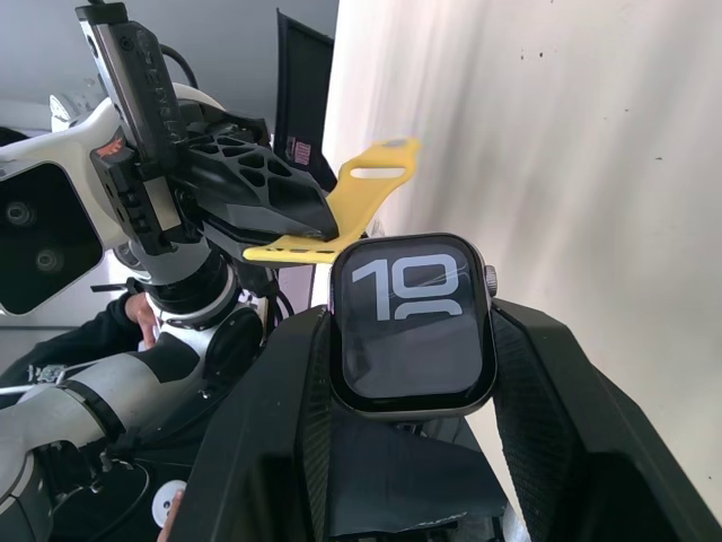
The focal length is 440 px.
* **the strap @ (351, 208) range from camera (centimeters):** 13.2
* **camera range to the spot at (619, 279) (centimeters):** 13.9
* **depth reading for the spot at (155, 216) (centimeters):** 15.7
